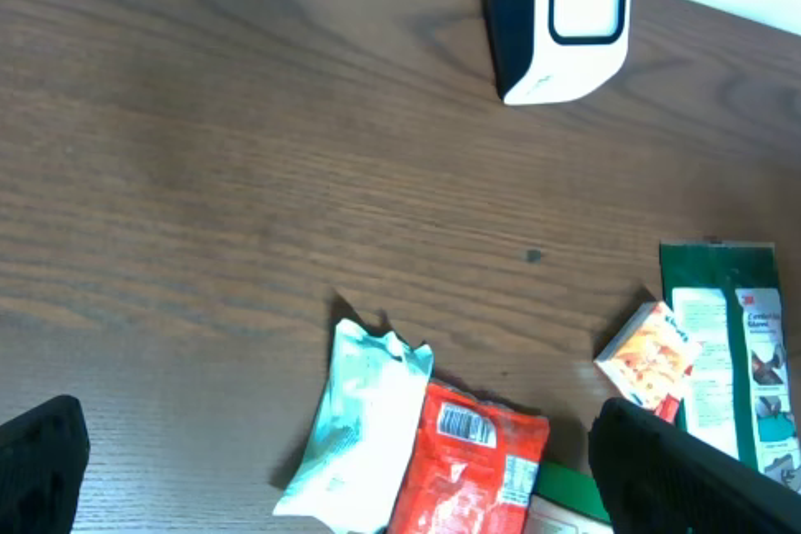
Query: Want the green lid farther from the image centre? Push it from which side, left or right?
Result: Left
Query: In a per-half count of items, which half's total, left or right, does the green lid not add to?
Result: Left
Query: Which direction, left or right, in the camera's frame, would you tell someone to slide the gripper so it sits level with the red packet near (x=482, y=442) side to side?
Result: Right
